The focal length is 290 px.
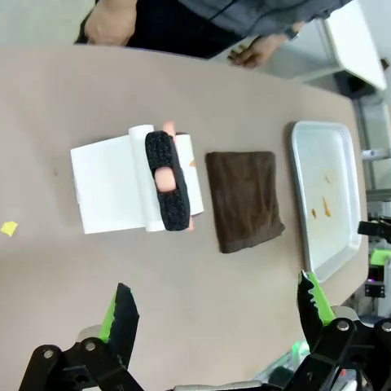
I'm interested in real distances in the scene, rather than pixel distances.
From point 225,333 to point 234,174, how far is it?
271 mm

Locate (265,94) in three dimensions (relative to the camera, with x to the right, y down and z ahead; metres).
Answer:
(0.144, -0.209, 0.570)

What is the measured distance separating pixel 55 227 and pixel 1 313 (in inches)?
4.76

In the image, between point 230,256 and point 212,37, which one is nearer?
point 230,256

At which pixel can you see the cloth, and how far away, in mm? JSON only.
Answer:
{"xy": [244, 201], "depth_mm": 491}

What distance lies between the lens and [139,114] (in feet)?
1.284

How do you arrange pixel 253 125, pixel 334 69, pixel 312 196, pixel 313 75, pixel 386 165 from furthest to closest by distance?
pixel 386 165, pixel 313 75, pixel 334 69, pixel 312 196, pixel 253 125

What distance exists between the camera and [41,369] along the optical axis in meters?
0.081

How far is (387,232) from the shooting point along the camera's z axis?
1.326ft

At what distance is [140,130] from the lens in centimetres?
28.8

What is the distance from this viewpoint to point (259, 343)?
1.703ft

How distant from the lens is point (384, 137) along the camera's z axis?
10.227 ft

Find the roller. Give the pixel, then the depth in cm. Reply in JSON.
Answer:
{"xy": [165, 180], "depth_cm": 23.1}

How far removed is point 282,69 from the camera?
1852 millimetres

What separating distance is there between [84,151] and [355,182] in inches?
29.48

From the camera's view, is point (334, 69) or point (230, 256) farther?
point (334, 69)

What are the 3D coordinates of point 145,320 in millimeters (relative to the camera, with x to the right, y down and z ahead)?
(-69, 172, 376)

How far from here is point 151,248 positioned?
0.391 m

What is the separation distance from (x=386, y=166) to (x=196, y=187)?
333.8 centimetres
